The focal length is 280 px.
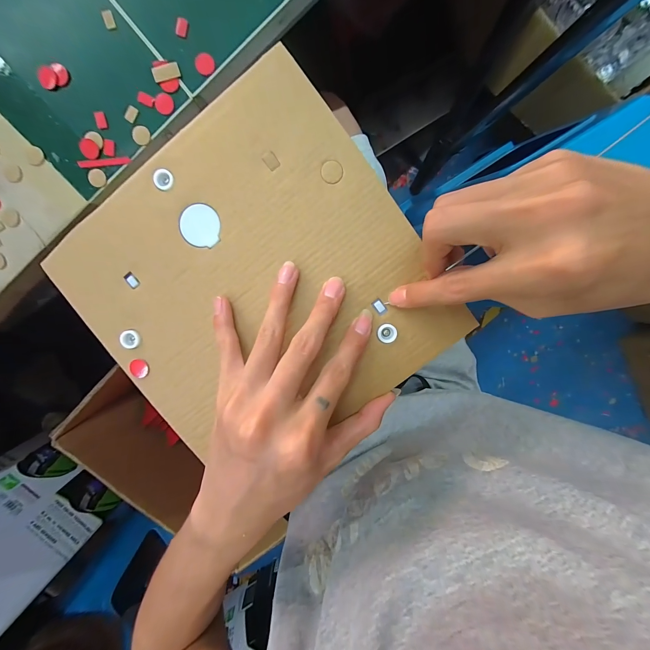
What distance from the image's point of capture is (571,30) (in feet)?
1.33

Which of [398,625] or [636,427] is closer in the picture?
[398,625]

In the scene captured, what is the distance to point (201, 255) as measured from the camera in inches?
7.22

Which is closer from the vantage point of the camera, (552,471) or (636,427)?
(552,471)

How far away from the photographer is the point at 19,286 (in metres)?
0.24

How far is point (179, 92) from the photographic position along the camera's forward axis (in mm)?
212

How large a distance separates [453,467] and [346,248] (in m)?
0.19

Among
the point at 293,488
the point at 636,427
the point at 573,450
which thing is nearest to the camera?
the point at 293,488

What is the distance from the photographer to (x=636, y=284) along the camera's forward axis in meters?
0.11

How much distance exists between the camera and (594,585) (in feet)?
0.41

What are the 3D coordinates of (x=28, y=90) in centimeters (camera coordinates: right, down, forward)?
(-22.3, -17.6, 20.7)

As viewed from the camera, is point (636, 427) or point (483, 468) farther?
point (636, 427)

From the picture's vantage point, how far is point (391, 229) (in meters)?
0.18

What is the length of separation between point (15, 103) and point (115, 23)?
0.10 metres

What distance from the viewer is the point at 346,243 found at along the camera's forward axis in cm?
18.0

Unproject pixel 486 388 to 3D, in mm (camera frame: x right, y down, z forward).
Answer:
(645, 253, 1100)

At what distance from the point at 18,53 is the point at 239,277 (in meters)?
0.24

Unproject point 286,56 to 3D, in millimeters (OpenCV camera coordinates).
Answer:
(-23, -161, 166)

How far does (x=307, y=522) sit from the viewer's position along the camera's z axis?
0.27m

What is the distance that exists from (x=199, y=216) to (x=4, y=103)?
0.614ft

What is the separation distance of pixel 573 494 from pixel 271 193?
263 mm

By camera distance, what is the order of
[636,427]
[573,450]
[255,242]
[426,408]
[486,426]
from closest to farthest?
1. [255,242]
2. [573,450]
3. [486,426]
4. [426,408]
5. [636,427]

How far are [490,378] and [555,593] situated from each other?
1117 millimetres
